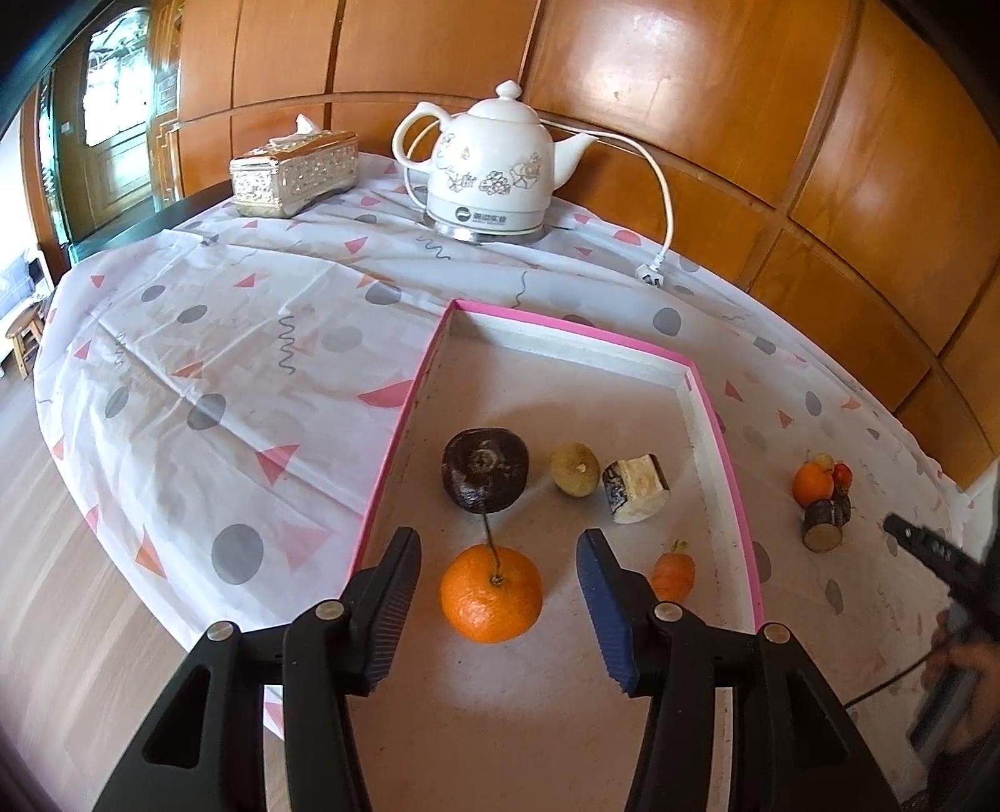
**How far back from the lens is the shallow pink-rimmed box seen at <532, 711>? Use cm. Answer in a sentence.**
Seen from the camera, the shallow pink-rimmed box seen at <532, 711> lies at a depth of 13.0 cm.

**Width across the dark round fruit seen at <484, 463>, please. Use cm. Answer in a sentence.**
Measured across, the dark round fruit seen at <484, 463> comes to 4.0 cm.

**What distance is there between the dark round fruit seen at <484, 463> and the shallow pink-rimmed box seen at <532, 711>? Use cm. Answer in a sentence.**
The dark round fruit seen at <484, 463> and the shallow pink-rimmed box seen at <532, 711> sit about 11.5 cm from each other.

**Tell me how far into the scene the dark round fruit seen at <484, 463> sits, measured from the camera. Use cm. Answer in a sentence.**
The estimated depth of the dark round fruit seen at <484, 463> from the camera is 17.7 cm.

